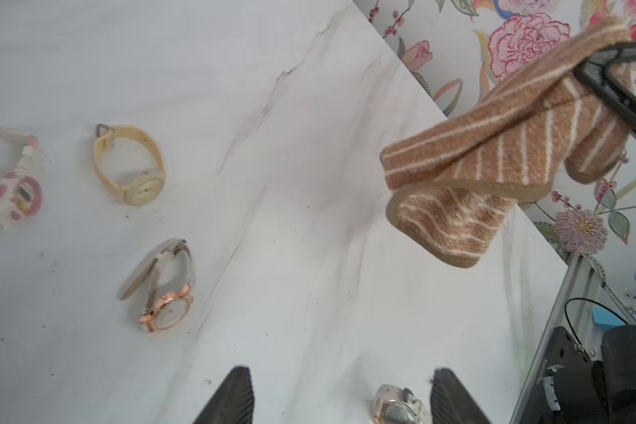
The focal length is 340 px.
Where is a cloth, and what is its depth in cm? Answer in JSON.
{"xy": [485, 161], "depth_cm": 20.6}
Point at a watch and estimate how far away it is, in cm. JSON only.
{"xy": [141, 191], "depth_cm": 28.5}
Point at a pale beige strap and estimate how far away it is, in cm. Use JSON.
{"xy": [107, 134], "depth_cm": 29.2}
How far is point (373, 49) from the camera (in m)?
0.624
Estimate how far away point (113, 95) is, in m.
0.326
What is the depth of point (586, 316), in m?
0.542
